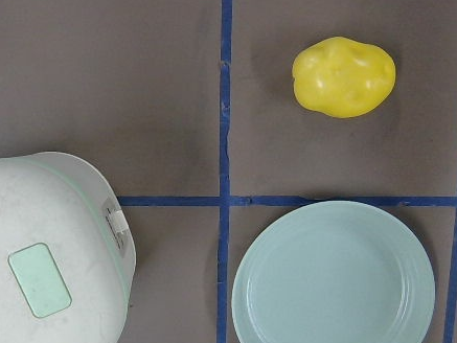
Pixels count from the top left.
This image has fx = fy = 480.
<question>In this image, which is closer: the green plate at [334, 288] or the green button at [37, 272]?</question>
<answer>the green button</answer>
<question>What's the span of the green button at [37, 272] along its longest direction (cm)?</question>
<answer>4.4 cm</answer>
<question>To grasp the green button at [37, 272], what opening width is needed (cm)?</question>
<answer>2.6 cm</answer>
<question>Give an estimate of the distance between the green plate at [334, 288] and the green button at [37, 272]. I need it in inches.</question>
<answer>12.5 in</answer>
